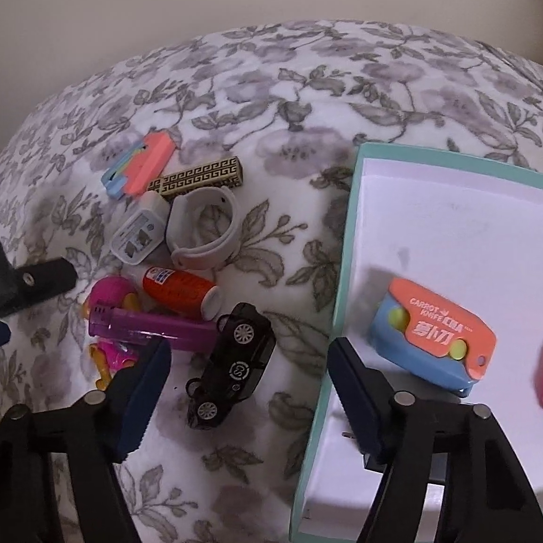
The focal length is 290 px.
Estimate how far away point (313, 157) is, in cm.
20.3
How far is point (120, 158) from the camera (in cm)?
27.8
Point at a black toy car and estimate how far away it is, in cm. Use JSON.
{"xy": [239, 358], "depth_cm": 13.5}
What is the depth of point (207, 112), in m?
0.261
